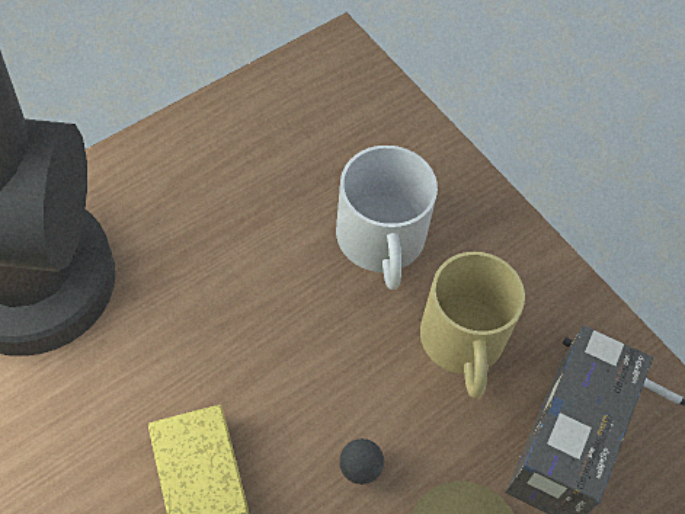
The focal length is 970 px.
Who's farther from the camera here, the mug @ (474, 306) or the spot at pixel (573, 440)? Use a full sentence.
As for the mug @ (474, 306) and the spot at pixel (573, 440), the farther away is the mug @ (474, 306).
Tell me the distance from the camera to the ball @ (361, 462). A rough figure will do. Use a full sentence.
In this image, the depth of the ball @ (361, 462) is roughly 747 millimeters.
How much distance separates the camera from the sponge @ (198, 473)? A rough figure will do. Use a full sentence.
The sponge @ (198, 473) is at a depth of 739 millimeters.
